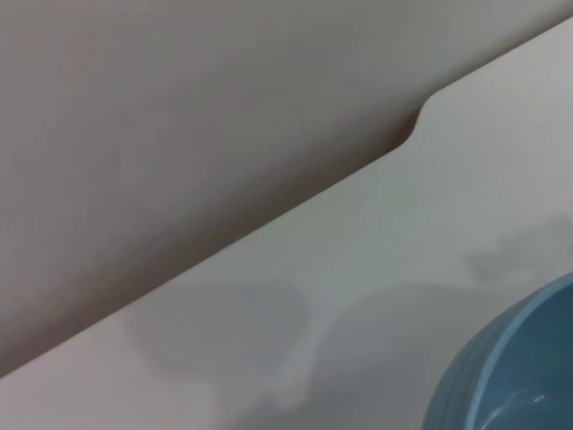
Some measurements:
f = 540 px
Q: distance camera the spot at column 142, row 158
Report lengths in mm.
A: From where the picture was taken, the spot at column 142, row 158 is about 283 millimetres away.
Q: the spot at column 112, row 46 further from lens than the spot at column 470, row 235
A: Nope
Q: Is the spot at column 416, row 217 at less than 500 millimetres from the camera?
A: Yep
